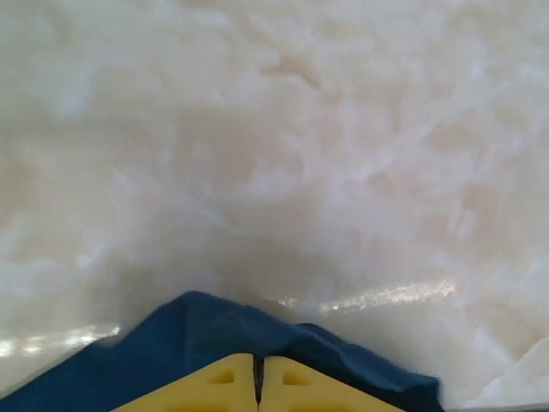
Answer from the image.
the spot at column 510, row 404 distance from lens = 21 cm
camera depth of the spot at column 236, row 98 = 20 cm
straight-line distance the spot at column 397, row 358 to the spot at column 277, row 252 = 7 cm
depth of the spot at column 128, row 47 = 19 cm
the spot at column 397, row 358 distance from lens = 20 cm
measured distance the spot at column 236, row 98 to the spot at column 510, row 404 = 19 cm
